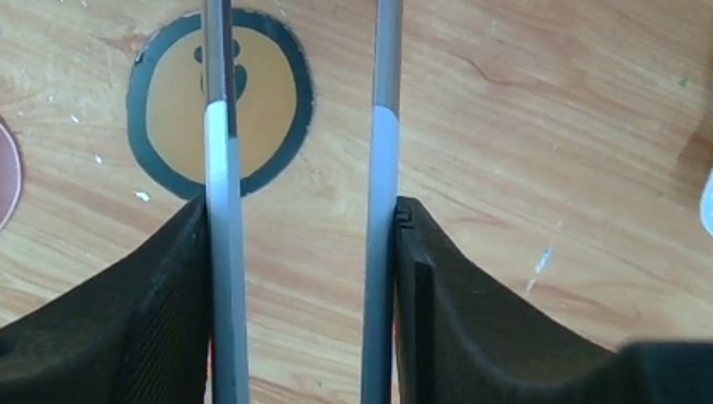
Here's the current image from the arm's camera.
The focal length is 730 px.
Question: In this picture, how far from the camera is the spot at pixel (143,19) in inches? Digits only.
Answer: 12.4

Question: what is distance of the spot at pixel (171,21) to the camera
(Unit: inches) Digits only.
Answer: 12.4

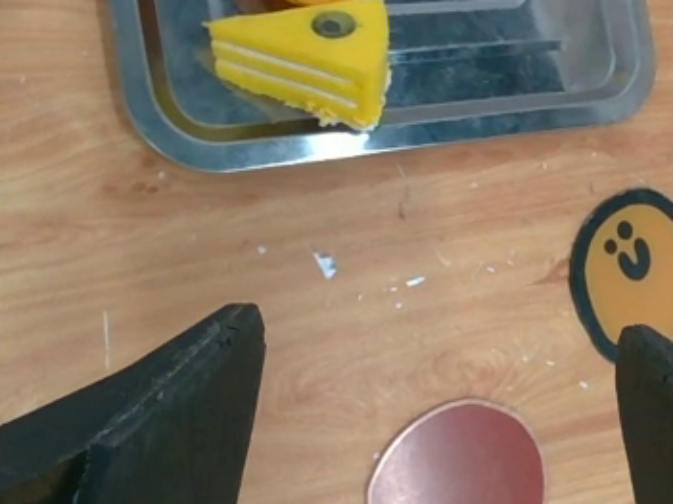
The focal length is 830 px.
Question: In this picture, how far from the camera is the spot at pixel (474,351) in inches? Digits only.
Answer: 15.0

Question: what is distance of the spot at pixel (6,192) to the camera
(Unit: inches) Digits only.
Answer: 13.2

